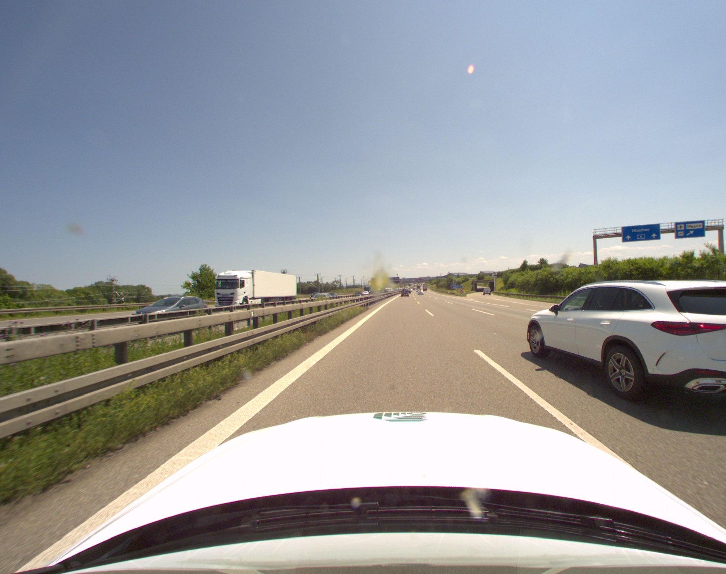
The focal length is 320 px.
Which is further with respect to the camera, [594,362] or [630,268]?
[630,268]

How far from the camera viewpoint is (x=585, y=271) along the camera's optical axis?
37.6 m

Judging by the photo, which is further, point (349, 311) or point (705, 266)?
point (705, 266)

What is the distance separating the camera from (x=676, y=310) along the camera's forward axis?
339cm

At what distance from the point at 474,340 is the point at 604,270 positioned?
106ft

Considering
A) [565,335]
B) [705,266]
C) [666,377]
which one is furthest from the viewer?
[705,266]

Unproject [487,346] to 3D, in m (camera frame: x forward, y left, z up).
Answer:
(8.39, -3.37, -1.58)

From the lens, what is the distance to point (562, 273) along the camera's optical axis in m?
44.2

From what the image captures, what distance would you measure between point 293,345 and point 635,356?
23.6 feet

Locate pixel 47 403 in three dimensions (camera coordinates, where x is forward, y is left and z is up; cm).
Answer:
(326, 284, -105)

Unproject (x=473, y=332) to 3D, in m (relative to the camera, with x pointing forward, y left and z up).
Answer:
(11.30, -3.99, -1.63)

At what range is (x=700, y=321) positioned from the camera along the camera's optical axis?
3.08 meters

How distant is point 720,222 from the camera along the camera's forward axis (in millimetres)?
44086

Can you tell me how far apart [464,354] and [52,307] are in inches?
1324

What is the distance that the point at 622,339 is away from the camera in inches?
163

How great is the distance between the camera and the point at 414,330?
12308 mm

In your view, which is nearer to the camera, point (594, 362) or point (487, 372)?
point (594, 362)

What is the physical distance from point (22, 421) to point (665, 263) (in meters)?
38.5

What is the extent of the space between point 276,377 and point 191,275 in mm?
55776

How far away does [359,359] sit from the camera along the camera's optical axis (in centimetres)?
735

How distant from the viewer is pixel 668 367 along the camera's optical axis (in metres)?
3.33

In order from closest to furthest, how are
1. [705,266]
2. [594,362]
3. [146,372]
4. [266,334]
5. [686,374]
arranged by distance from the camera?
[686,374] < [146,372] < [594,362] < [266,334] < [705,266]

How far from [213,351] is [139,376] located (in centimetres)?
168
